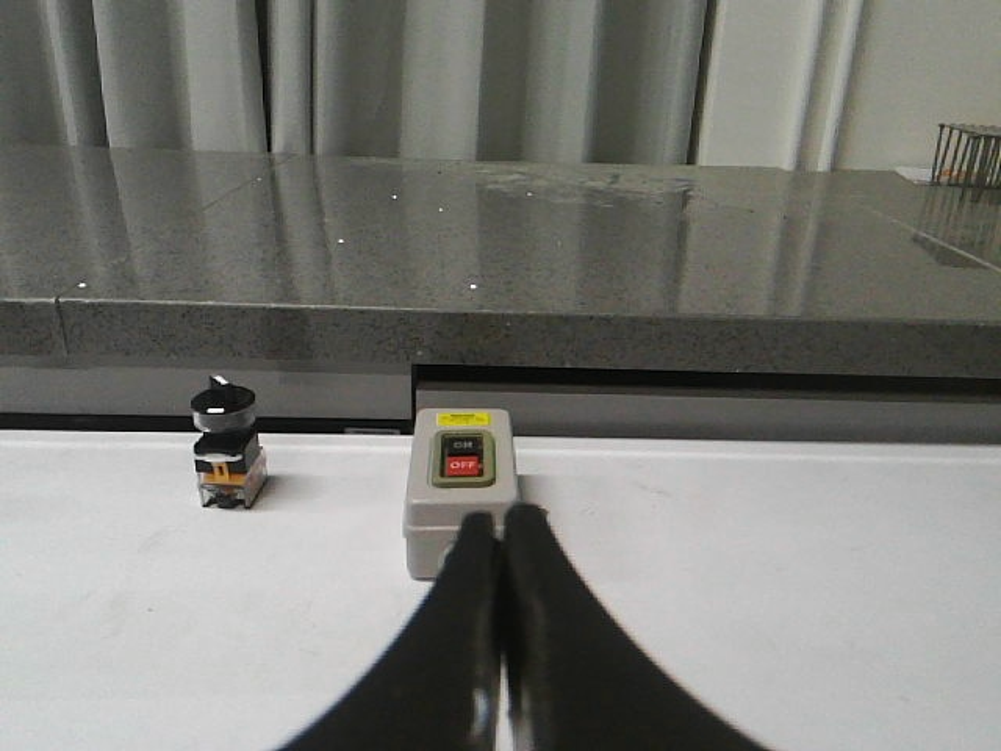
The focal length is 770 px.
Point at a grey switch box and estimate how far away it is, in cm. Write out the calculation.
Position in the image: (463, 476)
Edges: (407, 493), (518, 493)
Apparent size = 518 - 407 = 111 px
Physical size: about 5.6 cm
Depth = focal length * physical size / apparent size = 770 * 5.6 / 111 = 38.8 cm
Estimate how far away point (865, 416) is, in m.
0.542
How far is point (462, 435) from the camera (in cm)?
43.7
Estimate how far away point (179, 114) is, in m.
1.083
